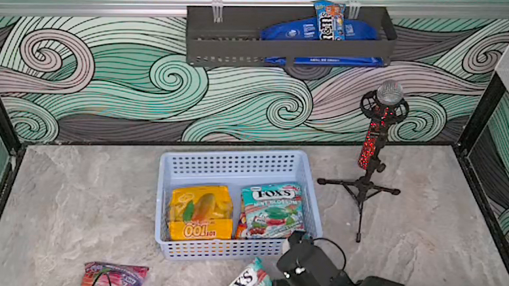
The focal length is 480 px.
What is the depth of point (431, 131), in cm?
125.6
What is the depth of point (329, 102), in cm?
118.4
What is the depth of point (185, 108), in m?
1.195
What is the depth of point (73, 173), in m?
1.180
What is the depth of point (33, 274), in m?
0.995
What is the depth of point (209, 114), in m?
1.206
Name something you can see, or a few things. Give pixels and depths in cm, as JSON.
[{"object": "blue package on shelf", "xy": [355, 29], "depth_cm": 93.9}, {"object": "small snack packet on shelf", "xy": [331, 14], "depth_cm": 92.5}, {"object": "red microphone on tripod", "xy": [387, 105], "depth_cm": 96.2}]
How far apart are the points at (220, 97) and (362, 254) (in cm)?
49.6
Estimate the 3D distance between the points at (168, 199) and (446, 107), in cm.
73.4
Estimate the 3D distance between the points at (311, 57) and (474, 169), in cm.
63.4
